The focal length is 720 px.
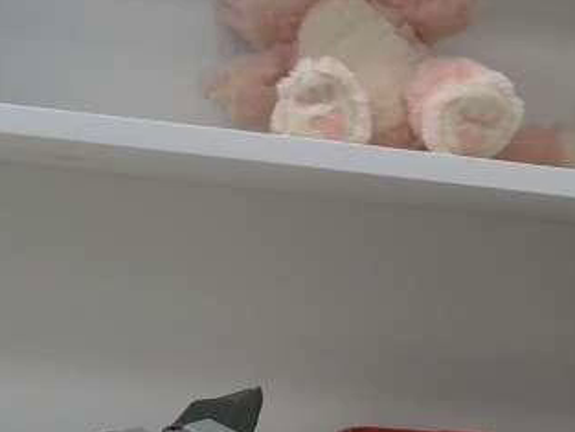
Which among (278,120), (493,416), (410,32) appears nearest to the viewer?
(278,120)

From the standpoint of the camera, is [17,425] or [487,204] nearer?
[487,204]

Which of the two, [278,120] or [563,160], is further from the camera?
[563,160]

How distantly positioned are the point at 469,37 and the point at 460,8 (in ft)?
0.393

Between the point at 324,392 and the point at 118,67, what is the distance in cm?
35.8

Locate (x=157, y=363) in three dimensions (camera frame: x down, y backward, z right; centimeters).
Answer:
(13.6, -68.8, -11.8)

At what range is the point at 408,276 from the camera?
2.208ft

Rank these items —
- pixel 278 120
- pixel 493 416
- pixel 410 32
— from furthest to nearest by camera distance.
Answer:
pixel 493 416
pixel 410 32
pixel 278 120

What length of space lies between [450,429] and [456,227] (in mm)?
192

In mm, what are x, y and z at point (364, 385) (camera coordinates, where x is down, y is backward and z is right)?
(159, -671, 73)

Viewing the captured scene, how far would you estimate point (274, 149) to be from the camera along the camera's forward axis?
45.1cm

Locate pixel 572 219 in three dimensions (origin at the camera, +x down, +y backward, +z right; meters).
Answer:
(0.003, -0.598, 0.247)

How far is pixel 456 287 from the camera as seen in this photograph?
0.669 m

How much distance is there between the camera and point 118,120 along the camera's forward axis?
0.458 metres

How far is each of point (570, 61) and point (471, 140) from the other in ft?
0.844

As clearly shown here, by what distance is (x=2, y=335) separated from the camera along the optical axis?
701mm

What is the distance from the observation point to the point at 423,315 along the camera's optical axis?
2.200 ft

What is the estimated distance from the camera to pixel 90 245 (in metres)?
0.698

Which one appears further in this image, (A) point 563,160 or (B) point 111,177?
(B) point 111,177

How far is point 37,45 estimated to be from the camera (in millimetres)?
711

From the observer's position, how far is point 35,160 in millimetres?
648

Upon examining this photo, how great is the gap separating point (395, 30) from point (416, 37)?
1.9 centimetres

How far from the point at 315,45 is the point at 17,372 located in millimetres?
403
